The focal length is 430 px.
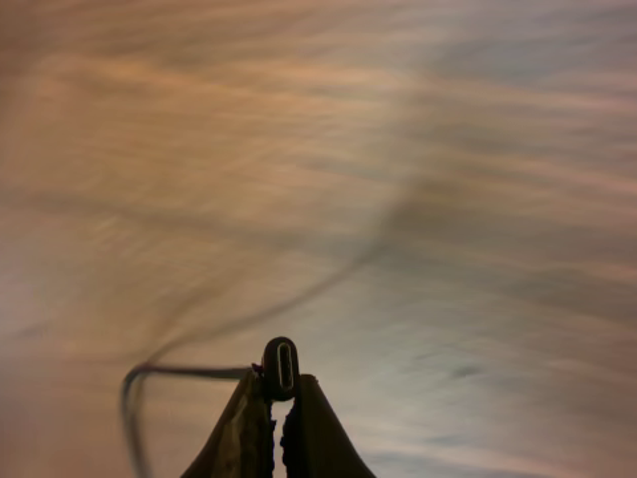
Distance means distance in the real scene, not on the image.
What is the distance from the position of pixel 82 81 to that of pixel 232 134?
0.290 feet

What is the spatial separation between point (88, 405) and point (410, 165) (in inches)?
10.21

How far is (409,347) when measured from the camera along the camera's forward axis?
0.202m

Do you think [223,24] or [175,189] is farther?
[175,189]

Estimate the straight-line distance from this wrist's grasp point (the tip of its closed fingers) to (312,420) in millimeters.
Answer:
26

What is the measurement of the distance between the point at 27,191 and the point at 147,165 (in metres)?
0.090

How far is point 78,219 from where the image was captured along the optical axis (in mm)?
237

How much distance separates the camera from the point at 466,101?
0.552 ft

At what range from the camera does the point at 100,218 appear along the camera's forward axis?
0.763 ft

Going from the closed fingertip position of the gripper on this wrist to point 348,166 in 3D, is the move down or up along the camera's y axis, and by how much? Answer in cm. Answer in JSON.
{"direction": "up", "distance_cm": 6.6}

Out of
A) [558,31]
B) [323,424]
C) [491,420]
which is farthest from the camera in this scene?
[491,420]

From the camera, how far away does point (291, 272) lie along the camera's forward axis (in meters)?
0.209

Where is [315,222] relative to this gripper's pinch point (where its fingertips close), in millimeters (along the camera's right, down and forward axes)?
(4, -42, 104)

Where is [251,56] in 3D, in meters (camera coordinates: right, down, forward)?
(-0.029, -0.080, 0.186)

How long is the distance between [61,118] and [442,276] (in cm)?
21.0

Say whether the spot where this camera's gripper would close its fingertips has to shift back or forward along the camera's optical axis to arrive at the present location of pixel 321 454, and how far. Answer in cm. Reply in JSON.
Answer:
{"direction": "back", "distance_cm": 3.5}

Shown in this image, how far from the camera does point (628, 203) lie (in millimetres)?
163

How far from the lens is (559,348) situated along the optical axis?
184 millimetres

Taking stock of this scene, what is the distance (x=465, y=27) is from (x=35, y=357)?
1.049ft

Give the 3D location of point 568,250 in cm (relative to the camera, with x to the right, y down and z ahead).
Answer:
(9.7, 0.4, 17.3)

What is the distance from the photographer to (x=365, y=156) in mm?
184

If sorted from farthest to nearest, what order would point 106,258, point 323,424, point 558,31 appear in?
point 106,258, point 558,31, point 323,424

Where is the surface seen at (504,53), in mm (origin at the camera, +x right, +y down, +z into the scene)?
(68, -68, 160)

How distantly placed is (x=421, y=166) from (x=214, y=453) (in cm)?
14.5

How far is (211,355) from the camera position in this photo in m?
0.236

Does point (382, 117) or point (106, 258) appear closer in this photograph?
point (382, 117)
